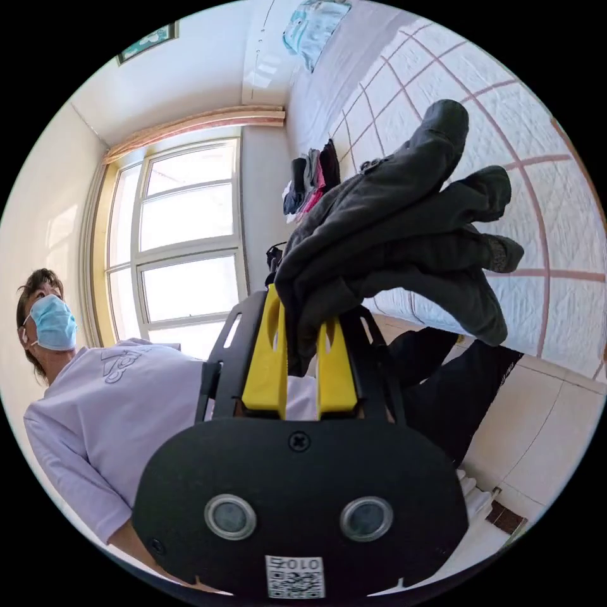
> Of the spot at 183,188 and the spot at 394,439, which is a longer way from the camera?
The spot at 183,188
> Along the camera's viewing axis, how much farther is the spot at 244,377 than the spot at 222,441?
~2.6 cm
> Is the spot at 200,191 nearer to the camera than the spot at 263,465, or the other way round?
The spot at 263,465
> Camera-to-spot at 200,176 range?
~172.6 cm
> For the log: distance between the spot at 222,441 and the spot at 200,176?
~284.5 cm
